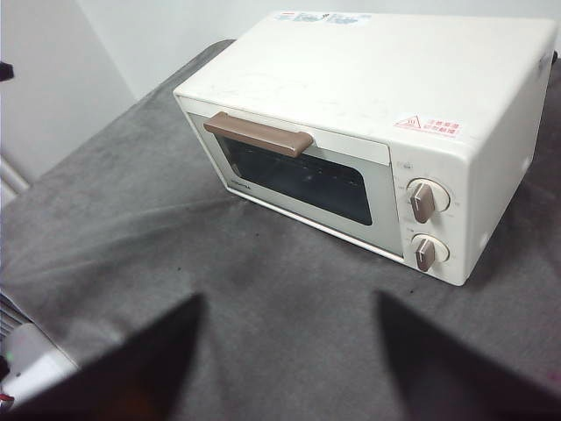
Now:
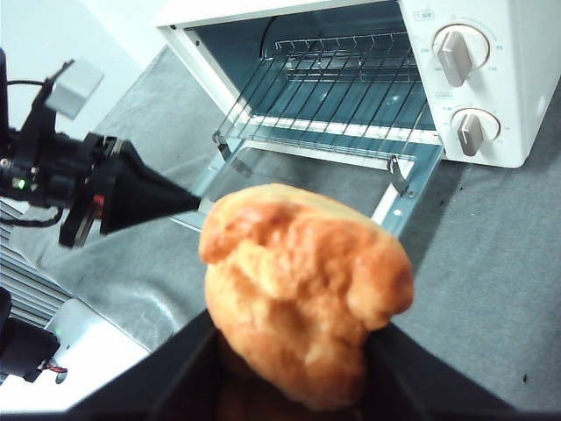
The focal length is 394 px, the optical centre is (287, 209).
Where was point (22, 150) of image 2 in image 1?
moved
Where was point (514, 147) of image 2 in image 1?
[458, 271]
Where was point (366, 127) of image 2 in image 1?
[341, 221]
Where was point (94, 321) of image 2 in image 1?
[49, 352]
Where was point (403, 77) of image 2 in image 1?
hidden
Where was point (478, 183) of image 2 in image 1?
[426, 291]
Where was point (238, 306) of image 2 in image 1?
moved
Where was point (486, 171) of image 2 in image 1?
[434, 282]
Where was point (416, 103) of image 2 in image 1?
hidden
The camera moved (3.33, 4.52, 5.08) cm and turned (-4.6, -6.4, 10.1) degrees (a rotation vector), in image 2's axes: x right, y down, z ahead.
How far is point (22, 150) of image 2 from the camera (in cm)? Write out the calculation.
Same point in image 1: it moved, so can't triangulate
Depth by eye ≈ 32.8 cm
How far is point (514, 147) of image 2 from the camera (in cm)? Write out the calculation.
Same point in image 1: (458, 271)
Lens distortion: small
Without the rotation = (458, 271) rotated by (4.6, 6.4, -10.1) degrees = (518, 205)
Shift in y = 205 − 147 = 58 px
Pixels from centre = 205 − 209 = -4 px
Depth = (focal length × move down − pixels from centre × move ahead) ÷ shift = (394 × 4.52 − (-4) × 5.08) ÷ 58 = (1780.88 − (-20.32)) ÷ 58 = 1801.2 ÷ 58 = 31.1 cm
